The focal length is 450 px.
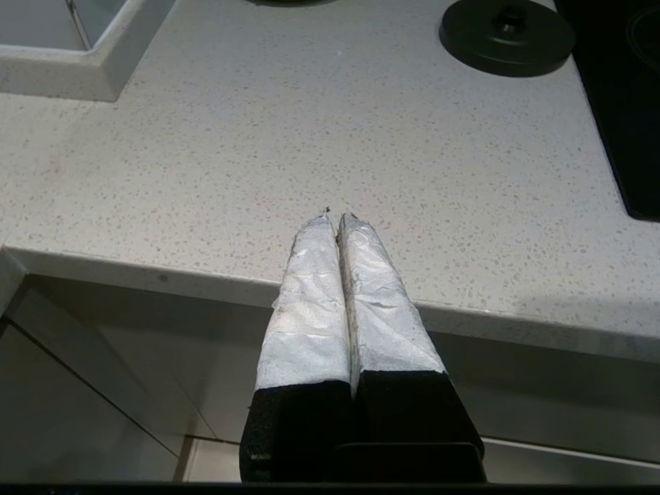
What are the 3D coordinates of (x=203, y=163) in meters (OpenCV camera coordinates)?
(-0.111, -0.074, 0.387)

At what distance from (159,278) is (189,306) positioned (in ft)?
0.27

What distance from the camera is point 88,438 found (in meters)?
0.54

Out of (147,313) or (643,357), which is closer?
(643,357)

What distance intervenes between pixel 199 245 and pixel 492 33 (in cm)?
39.1

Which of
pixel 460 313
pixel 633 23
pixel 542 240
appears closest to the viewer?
pixel 460 313

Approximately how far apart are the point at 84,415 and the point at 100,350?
3.15 inches

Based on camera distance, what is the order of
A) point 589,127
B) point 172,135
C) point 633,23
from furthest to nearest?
point 633,23
point 589,127
point 172,135

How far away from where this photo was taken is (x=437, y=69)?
48.4cm

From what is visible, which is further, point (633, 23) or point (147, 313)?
point (633, 23)

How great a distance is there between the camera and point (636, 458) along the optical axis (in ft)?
2.05

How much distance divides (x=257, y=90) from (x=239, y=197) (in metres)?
0.14

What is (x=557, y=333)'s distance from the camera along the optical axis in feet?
1.09

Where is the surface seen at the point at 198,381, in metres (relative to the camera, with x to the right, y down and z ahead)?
(-0.188, 0.190, 0.619)

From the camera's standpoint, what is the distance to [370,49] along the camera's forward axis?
1.634 feet

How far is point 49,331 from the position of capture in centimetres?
42.8

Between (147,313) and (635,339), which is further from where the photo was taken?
(147,313)

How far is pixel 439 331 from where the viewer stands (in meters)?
0.34

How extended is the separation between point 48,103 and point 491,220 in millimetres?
423

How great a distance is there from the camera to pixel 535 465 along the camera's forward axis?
728 millimetres

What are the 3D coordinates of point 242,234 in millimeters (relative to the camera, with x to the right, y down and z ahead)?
(-69, -10, 346)

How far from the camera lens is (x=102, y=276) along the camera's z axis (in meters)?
0.34

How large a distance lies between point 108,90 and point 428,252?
33.1cm
